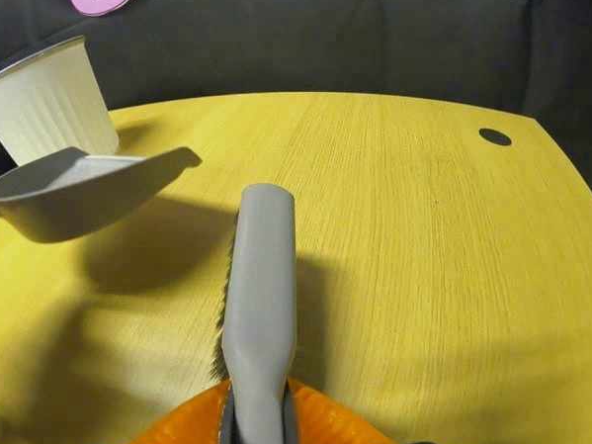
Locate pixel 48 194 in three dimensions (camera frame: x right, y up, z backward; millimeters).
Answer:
(-132, 21, -133)

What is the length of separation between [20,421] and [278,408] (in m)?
0.23

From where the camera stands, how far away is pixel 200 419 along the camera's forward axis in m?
0.09

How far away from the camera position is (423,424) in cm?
14.0

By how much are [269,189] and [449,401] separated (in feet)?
0.59

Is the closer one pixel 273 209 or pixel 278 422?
pixel 278 422

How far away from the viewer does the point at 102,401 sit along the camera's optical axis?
0.15 m

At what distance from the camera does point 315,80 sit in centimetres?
53.5

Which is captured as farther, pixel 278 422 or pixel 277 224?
pixel 277 224

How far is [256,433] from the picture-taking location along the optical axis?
8.9 cm

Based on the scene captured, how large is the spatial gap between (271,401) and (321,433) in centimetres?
2.4

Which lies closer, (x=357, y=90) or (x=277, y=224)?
(x=277, y=224)

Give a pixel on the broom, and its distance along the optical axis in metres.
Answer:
(257, 279), 0.134 metres

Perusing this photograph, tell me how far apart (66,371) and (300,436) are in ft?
0.65

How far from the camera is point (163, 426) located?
0.272ft

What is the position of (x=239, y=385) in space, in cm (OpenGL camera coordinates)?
(-2.0, -7.0, -10.5)

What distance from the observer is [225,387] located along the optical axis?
0.389ft

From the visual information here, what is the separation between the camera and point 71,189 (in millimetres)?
141
